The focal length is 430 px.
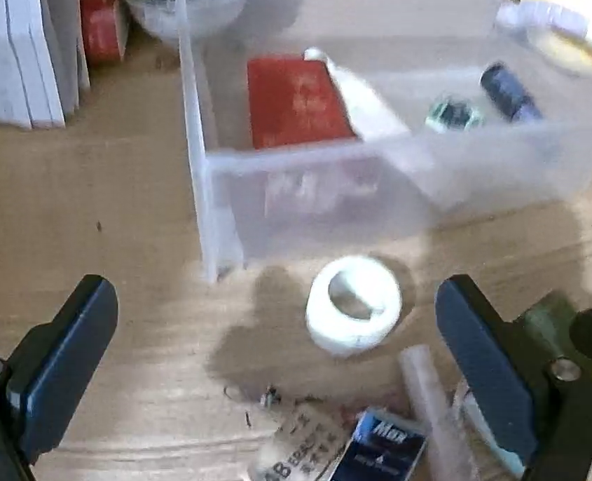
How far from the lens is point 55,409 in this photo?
7.4 cm

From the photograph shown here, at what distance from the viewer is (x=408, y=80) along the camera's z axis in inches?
12.29

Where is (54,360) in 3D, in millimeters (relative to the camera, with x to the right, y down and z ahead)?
(-48, 27, 76)

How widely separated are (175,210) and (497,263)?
0.18 metres

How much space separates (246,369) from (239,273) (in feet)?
0.16

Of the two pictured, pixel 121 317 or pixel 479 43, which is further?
pixel 479 43

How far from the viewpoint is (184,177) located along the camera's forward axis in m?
0.23

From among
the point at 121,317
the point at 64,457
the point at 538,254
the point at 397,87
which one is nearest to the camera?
the point at 64,457

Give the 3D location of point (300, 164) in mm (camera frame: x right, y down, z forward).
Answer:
(2, -26, 147)

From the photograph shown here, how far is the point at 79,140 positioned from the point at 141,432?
18.3 cm

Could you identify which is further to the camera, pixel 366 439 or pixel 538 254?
pixel 538 254

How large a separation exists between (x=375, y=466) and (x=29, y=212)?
0.697 ft

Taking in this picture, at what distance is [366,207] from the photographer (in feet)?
0.62

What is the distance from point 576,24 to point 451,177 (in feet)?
0.79

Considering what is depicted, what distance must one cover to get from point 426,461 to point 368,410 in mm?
37

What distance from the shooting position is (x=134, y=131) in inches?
9.97

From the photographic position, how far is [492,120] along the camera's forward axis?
0.29m

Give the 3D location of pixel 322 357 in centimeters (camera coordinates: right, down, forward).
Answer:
(1.2, 5.1, 18.4)

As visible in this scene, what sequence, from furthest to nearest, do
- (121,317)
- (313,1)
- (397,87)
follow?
(397,87) → (313,1) → (121,317)

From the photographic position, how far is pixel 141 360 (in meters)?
0.17

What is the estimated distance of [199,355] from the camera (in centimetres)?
17.9

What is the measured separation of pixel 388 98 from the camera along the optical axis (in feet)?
0.97
